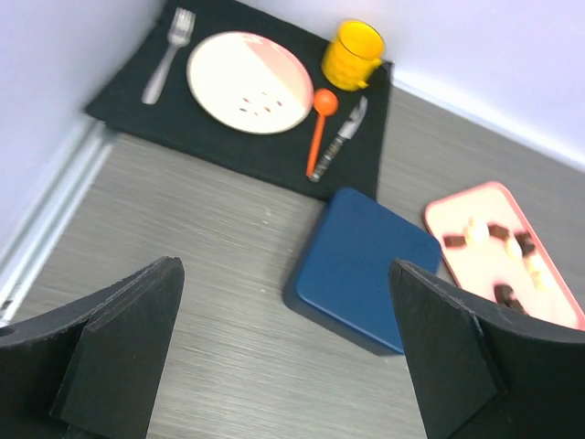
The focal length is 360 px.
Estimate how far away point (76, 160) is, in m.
0.51
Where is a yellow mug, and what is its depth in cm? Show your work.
Location: (352, 55)
Edge pixels: (330, 42), (374, 69)
Apparent size = √((374 − 330)² + (69 − 42)²) = 52 px
Actual size ≈ 9.0 cm
Depth = focal length × actual size ÷ apparent size = 360 × 9.0 ÷ 52 = 62.3 cm
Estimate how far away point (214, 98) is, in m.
0.57
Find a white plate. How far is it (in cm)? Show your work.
Location: (244, 78)
Edge pixels: (187, 62), (311, 104)
Apparent size = √((311 − 187)² + (104 − 62)²) = 131 px
Actual size ≈ 21.4 cm
Depth = focal length × actual size ÷ apparent size = 360 × 21.4 ÷ 131 = 58.8 cm
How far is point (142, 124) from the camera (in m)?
0.52
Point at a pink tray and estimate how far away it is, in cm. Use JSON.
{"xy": [478, 267], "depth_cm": 61.2}
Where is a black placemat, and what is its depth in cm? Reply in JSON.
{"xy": [175, 123], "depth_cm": 53.9}
